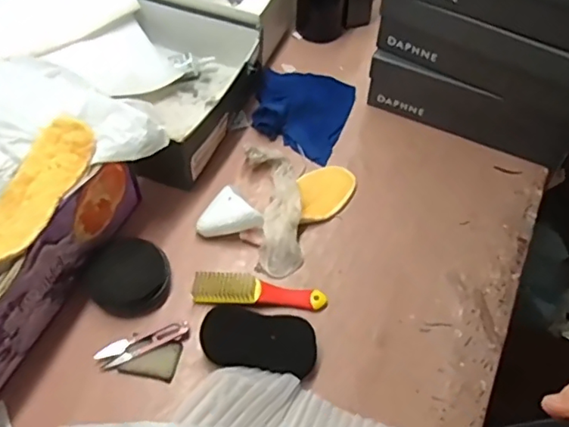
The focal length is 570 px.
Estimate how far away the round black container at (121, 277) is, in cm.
67.7
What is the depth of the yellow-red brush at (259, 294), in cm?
67.6
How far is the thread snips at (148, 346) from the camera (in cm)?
64.5
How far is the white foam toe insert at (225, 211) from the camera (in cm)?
73.1
